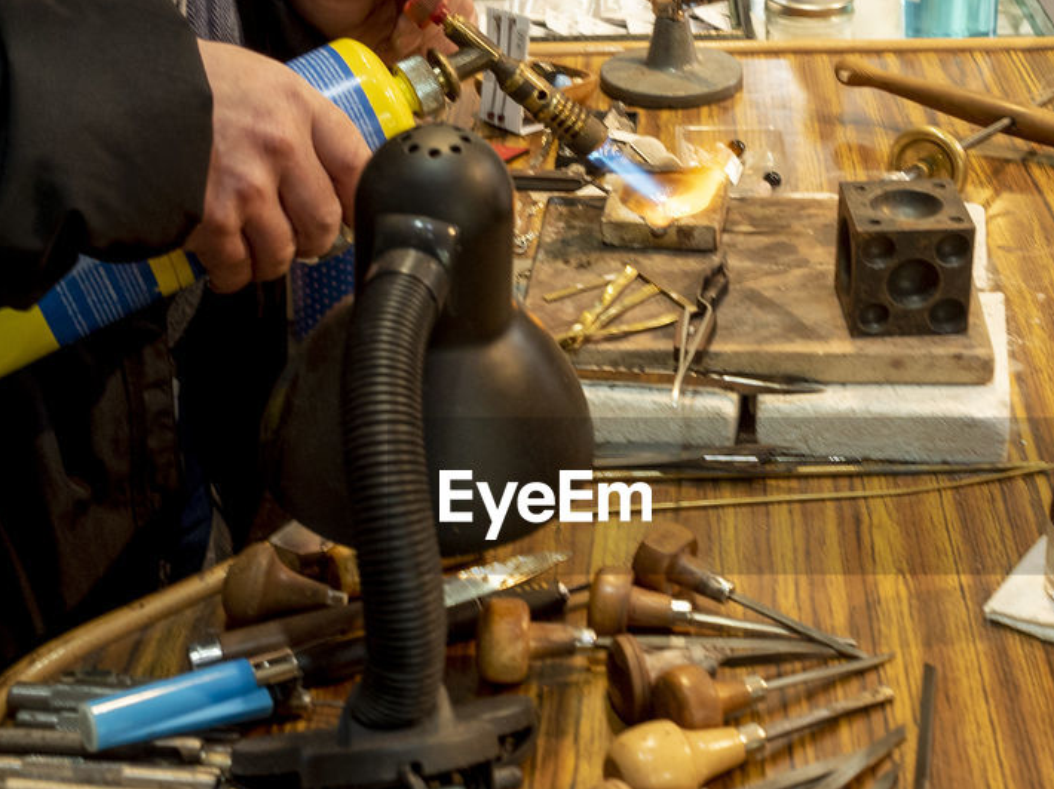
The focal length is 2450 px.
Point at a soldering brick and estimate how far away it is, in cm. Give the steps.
Location: (901, 414)
Edges: (759, 439), (1007, 395)
Size in the image = √((1007 - 759)² + (439 - 395)²) = 252 px
Actual size ≈ 12.6 cm
Depth = focal length × actual size / size in the image = 2450 × 12.6 / 252 = 122.5 cm
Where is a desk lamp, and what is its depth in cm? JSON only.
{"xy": [379, 497], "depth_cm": 91.1}
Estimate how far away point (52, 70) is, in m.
1.05
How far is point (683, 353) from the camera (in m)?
1.23
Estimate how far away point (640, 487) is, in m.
1.21
